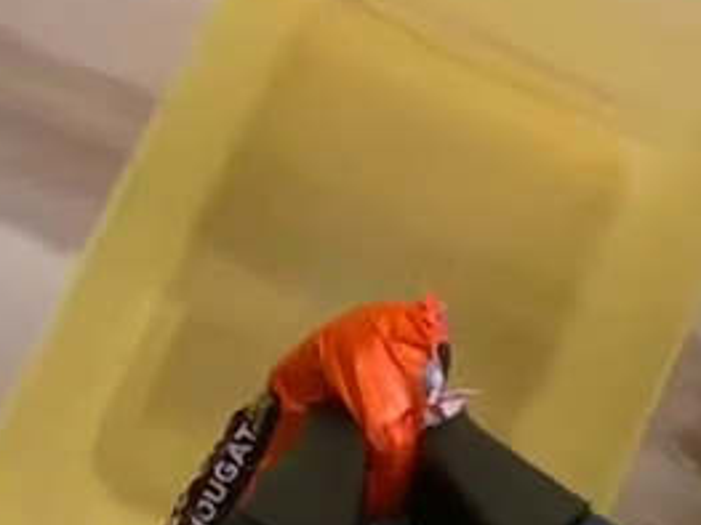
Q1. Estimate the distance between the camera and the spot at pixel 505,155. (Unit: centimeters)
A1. 26.2 cm

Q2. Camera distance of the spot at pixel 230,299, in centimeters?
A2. 25.2 cm

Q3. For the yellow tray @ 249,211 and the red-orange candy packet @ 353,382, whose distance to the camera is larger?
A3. the yellow tray

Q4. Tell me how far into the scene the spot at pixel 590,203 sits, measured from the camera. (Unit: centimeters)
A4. 26.3 cm

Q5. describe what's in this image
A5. A shiny orange wrapper with a dark lettered strip is at the dark gripper jaws, above a yellow tray on a blurry brownish surface.

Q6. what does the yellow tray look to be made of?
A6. probably plastic

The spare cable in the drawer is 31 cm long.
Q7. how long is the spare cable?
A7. 31 cm

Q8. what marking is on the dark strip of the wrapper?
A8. white capital lettering, looks like NOUGAT

